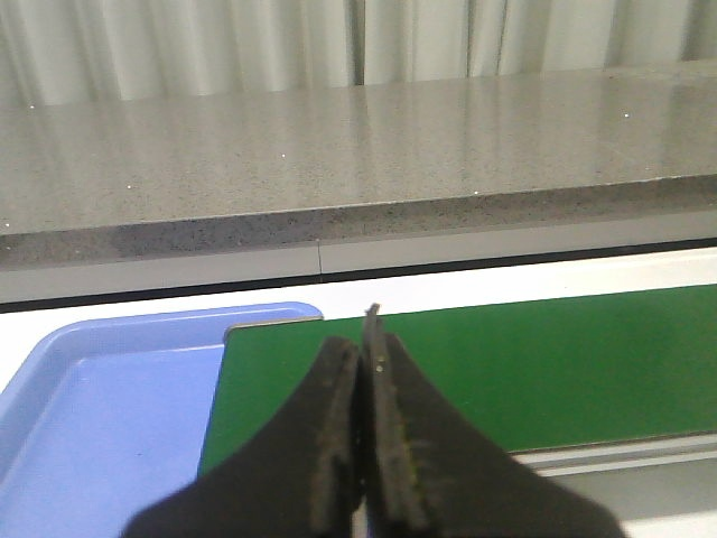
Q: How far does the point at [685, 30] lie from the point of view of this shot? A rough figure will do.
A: 1151 mm
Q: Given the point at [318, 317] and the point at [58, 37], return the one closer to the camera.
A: the point at [318, 317]
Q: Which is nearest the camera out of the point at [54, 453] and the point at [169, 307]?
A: the point at [54, 453]
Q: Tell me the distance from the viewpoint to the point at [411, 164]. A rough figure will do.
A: 689 mm
